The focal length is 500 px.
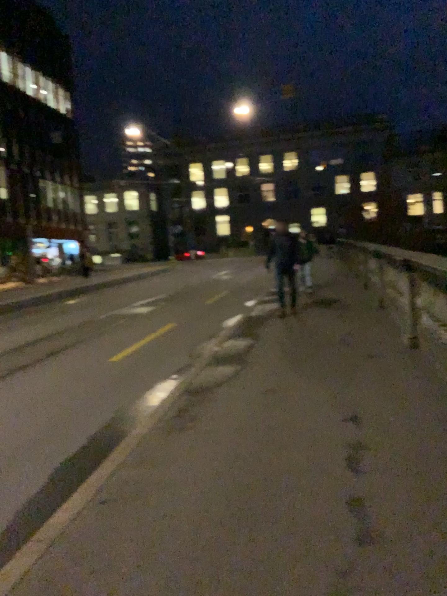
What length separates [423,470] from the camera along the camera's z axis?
9.77ft

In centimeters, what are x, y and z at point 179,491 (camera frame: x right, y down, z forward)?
(-27, 123, 309)

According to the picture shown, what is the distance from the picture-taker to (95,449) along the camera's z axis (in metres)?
4.09

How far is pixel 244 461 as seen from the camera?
3410 mm

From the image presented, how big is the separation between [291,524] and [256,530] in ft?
0.61

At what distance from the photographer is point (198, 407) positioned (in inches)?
186

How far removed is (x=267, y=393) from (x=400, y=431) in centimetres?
156

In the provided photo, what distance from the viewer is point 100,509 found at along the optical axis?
2.99m

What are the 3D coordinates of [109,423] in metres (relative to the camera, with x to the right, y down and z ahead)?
(-1.06, 1.24, 4.70)

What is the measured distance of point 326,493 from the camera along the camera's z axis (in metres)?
2.86

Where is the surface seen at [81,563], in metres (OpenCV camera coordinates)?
(-0.70, 1.35, 2.48)

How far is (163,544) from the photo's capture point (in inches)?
101

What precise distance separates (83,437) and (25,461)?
54 centimetres

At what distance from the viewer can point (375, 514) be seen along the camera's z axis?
2.59 m

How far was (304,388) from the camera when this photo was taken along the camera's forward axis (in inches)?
193
